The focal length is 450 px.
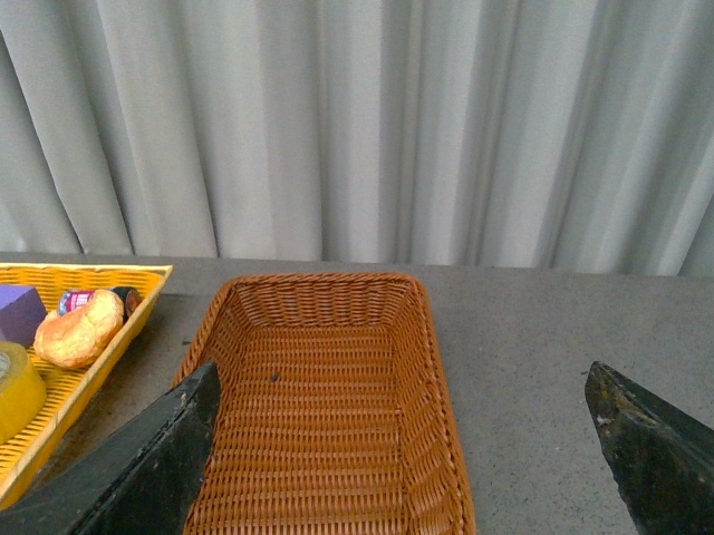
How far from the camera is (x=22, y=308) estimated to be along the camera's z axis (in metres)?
0.509

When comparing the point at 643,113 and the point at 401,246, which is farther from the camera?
the point at 401,246

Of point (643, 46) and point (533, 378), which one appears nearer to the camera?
point (533, 378)

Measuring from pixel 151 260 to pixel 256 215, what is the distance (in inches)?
7.66

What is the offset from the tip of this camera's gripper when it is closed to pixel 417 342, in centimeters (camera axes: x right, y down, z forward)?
(5.4, 5.0, 35.9)

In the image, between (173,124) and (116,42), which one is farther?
(173,124)

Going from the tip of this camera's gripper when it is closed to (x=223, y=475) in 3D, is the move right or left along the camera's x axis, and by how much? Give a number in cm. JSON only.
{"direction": "left", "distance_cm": 12.0}

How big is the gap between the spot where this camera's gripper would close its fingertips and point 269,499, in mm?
308

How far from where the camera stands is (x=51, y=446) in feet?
1.232

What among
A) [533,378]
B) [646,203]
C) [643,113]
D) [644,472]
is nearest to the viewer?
[644,472]

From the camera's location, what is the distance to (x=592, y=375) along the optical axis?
100 millimetres

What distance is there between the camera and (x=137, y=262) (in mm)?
718

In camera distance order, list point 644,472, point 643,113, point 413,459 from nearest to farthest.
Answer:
point 644,472 < point 413,459 < point 643,113

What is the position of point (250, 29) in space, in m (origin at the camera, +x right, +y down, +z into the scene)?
(-0.132, -0.299, 0.540)

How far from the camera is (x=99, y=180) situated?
666mm

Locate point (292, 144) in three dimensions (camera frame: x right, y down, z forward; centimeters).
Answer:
(-9.1, -18.0, 62.2)

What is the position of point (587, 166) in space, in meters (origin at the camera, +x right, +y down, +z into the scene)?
(0.341, -0.158, 0.655)

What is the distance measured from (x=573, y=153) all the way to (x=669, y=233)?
20.0cm

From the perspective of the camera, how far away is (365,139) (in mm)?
623

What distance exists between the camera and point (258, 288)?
0.541 m

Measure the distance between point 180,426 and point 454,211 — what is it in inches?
24.90

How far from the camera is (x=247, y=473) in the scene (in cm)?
37.2

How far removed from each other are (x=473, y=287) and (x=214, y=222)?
42.0cm

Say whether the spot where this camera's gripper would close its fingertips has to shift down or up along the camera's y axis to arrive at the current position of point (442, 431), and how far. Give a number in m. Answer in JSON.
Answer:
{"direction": "down", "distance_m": 0.103}

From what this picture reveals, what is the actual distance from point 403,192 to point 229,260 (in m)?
0.302

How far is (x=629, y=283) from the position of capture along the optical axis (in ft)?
2.196

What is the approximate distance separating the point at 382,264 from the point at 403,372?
293 mm
